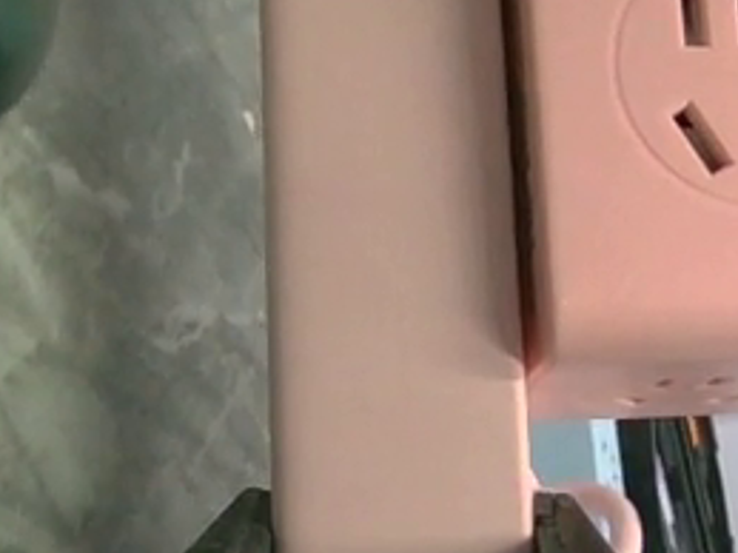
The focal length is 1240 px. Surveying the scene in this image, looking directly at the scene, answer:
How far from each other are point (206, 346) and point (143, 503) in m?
0.034

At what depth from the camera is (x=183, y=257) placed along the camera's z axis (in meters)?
0.185

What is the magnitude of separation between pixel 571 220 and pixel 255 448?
0.094m

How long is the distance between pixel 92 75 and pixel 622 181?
0.084 meters

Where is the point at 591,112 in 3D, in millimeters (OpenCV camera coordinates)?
(21, -15, 117)

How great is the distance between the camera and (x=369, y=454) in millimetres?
119

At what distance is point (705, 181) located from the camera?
115mm

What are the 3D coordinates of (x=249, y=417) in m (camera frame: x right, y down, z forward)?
(-0.019, 0.022, 0.196)

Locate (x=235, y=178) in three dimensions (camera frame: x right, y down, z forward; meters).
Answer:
(-0.022, -0.016, 0.210)

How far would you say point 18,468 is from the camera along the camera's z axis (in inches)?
5.39

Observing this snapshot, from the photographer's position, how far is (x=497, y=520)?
11.7 cm

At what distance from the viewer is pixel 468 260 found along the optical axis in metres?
0.122

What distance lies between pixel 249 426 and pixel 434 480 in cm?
8.2

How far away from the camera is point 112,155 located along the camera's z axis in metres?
0.171

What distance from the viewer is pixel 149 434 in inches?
6.54

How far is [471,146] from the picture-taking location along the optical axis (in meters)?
0.124

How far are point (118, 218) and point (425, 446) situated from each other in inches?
2.67

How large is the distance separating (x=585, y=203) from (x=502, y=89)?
0.017m
